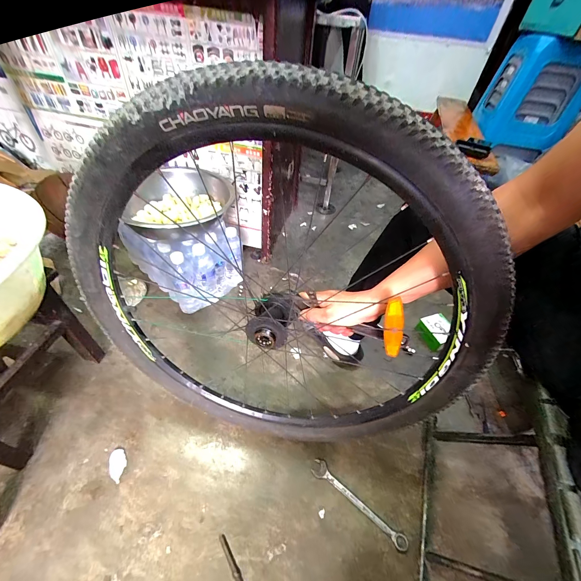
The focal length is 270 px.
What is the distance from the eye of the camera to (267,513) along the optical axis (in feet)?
1.760

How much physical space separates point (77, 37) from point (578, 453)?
4.294 ft

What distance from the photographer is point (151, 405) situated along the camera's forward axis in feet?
2.149

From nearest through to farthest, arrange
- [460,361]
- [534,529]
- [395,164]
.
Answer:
[395,164] < [460,361] < [534,529]

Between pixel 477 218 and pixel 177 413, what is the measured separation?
0.699 metres

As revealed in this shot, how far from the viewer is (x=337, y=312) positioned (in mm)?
435

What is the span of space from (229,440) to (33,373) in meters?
0.543

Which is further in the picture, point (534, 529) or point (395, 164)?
point (534, 529)

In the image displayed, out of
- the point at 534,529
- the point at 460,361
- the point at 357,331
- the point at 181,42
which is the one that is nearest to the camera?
the point at 460,361

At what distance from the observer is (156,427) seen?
61.7cm

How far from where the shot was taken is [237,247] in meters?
0.859

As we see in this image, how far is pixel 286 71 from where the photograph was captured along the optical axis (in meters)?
0.233

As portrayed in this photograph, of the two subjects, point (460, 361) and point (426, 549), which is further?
point (426, 549)

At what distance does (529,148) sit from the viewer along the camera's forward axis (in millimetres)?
1315

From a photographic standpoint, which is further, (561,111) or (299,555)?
(561,111)

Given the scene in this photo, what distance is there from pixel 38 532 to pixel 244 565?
1.233ft

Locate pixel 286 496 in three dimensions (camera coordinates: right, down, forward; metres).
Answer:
(-0.009, 0.422, 0.554)

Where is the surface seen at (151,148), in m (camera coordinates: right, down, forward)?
(-0.153, -0.156, 0.298)

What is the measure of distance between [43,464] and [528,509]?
1044 mm

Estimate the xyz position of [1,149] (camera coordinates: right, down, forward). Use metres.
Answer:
(-1.023, -0.498, 0.959)

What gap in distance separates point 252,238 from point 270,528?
33.52 inches

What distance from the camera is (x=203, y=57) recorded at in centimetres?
65.9

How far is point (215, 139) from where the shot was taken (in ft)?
0.952
